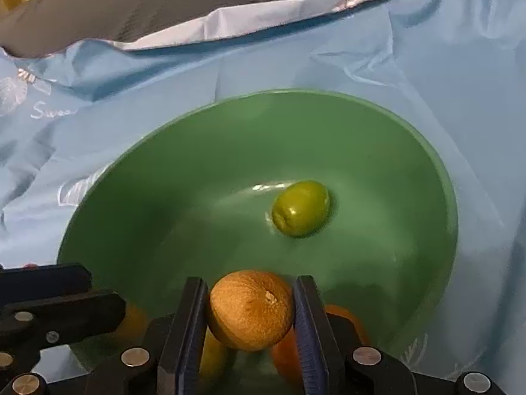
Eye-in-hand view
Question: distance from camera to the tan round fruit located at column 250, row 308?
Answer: 10.5 cm.

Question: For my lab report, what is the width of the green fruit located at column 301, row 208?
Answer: 4.1 cm.

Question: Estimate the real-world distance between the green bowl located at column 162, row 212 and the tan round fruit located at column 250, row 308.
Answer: 16.8 cm.

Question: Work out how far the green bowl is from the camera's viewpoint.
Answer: 26.0 cm.

